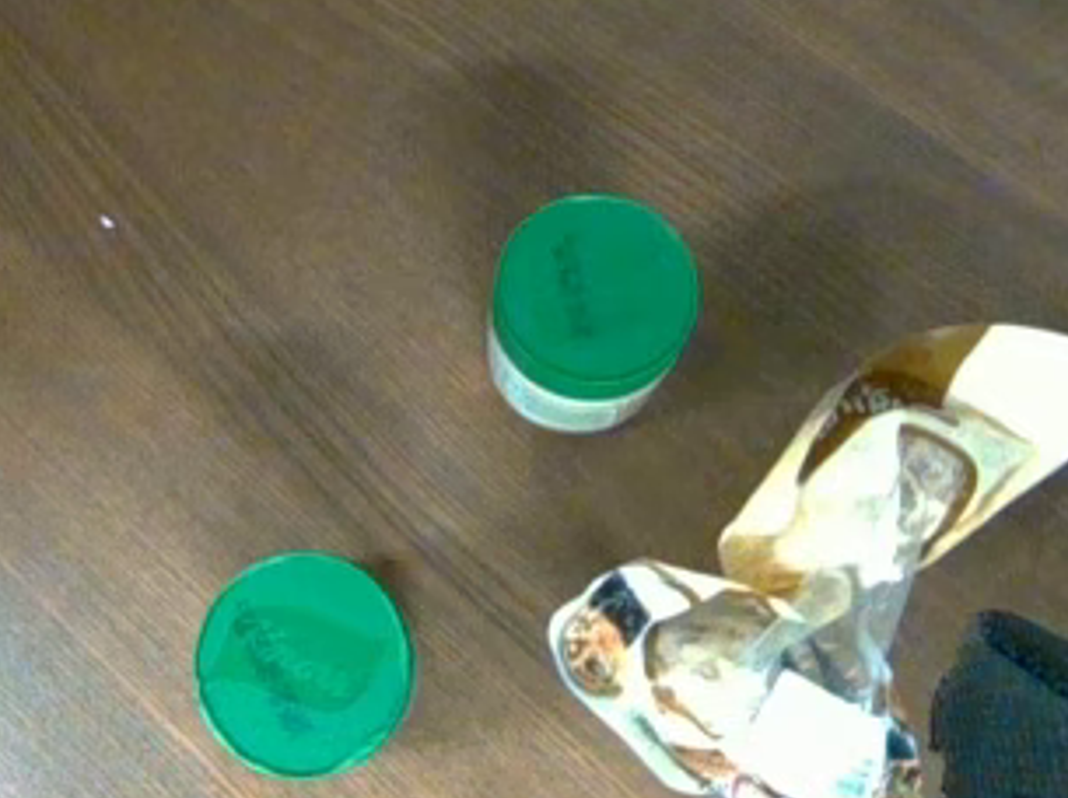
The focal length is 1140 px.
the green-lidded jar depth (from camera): 13.5 inches.
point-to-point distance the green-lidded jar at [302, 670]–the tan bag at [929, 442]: 8.6 inches.
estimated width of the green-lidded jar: 2.6 inches.
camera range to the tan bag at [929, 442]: 14.8 inches.
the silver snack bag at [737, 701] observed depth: 13.9 inches.
